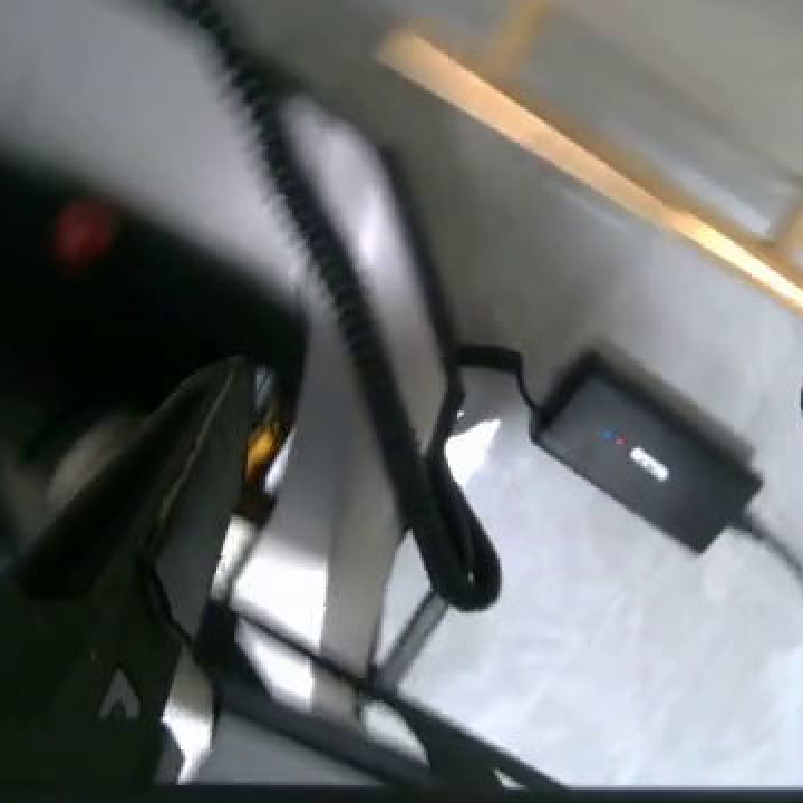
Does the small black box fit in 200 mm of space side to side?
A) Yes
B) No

A) Yes

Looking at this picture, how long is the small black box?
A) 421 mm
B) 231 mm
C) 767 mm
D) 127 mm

B) 231 mm

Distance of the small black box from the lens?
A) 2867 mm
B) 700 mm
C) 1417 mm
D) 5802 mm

B) 700 mm

